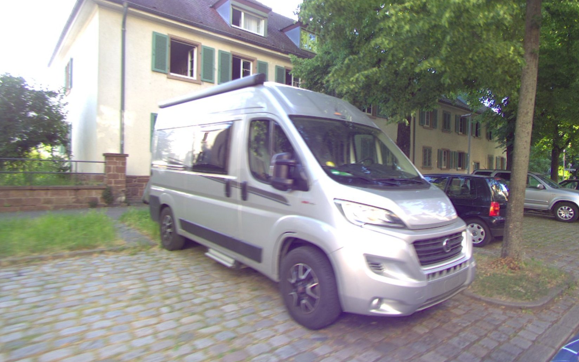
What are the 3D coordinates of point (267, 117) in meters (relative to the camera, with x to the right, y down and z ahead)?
(-0.24, -0.69, 3.90)

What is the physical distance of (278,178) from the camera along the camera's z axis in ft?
11.1

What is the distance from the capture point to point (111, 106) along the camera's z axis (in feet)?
38.3

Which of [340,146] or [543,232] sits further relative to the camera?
[543,232]

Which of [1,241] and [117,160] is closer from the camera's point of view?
[1,241]

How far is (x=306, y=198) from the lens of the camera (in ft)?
10.9

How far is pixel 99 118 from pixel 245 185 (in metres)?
9.68

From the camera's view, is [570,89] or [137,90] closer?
[137,90]

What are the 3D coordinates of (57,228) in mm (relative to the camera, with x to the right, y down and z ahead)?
(-3886, 769, 5899)

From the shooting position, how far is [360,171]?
3.56 metres

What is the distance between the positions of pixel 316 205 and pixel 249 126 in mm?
1418

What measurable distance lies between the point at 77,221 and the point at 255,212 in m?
4.83

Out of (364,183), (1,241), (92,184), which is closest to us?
(364,183)

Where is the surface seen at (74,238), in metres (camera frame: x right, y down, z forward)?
(-3.46, 0.88, 5.67)

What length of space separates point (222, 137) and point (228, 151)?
10.5ft

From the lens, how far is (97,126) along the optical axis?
11.4m

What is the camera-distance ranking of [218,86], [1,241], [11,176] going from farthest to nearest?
[11,176] > [1,241] > [218,86]

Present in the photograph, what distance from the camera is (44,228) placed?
5.84 meters

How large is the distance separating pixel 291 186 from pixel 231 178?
1136mm

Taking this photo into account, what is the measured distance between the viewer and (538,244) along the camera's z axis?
735cm

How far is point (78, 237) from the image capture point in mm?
5654

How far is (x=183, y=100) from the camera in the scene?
5.79 meters

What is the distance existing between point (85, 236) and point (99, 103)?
733cm
